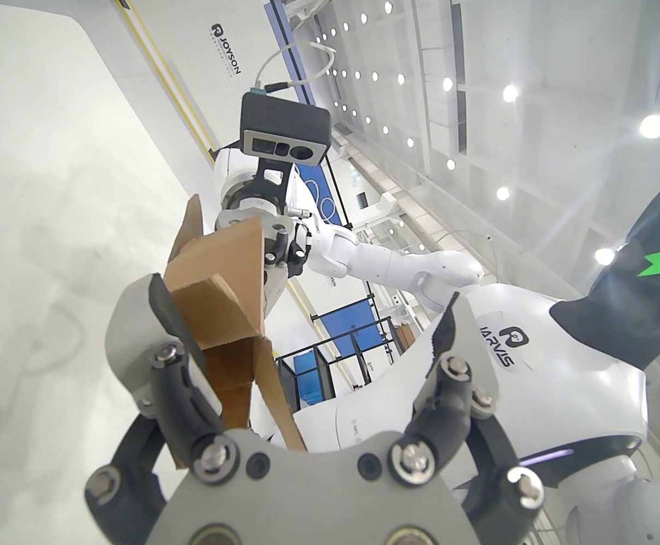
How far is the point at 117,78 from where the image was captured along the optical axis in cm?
154.3

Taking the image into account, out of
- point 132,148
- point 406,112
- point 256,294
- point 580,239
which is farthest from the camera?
point 406,112

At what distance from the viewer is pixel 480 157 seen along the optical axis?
4.04 meters

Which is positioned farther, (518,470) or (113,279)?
(113,279)

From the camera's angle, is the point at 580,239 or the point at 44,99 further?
the point at 580,239

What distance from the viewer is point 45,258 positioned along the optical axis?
0.770 ft

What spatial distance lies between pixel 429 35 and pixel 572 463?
5189mm

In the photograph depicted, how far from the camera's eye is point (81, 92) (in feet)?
1.18

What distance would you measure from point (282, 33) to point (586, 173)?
11.375ft

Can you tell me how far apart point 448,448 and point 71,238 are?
1.295ft

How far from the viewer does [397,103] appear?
5033mm

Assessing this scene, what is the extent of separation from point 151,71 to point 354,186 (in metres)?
4.50

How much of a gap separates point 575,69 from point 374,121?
4036mm

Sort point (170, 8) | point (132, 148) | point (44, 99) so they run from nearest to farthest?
point (44, 99) < point (132, 148) < point (170, 8)

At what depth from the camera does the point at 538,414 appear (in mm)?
313

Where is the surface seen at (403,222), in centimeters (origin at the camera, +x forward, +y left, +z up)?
(586.0, -160.7, 109.7)

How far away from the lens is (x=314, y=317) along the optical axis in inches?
159.26

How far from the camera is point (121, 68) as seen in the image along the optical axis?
1623 mm

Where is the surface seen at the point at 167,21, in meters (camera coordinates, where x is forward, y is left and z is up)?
(2.098, 1.402, 2.192)

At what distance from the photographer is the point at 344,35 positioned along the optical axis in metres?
5.38

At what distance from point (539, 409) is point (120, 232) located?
60.5 cm

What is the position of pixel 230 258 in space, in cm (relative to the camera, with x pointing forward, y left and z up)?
(15.9, 6.1, 0.9)
